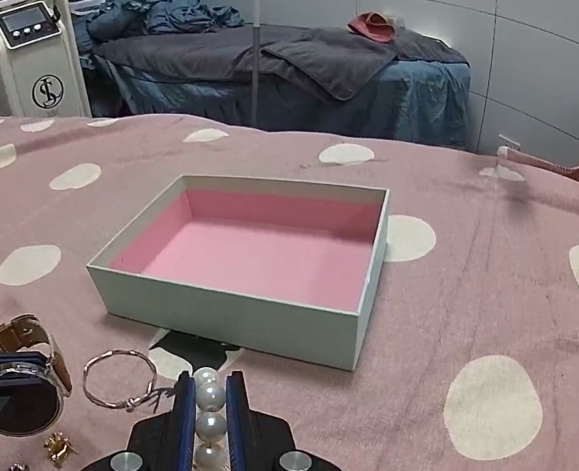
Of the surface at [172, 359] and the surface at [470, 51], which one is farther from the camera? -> The surface at [470, 51] is further.
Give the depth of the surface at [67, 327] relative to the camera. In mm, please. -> Around 275 millimeters.
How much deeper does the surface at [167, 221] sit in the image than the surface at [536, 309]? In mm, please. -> 105 millimeters.
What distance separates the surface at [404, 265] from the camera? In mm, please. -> Its depth is about 324 millimeters.
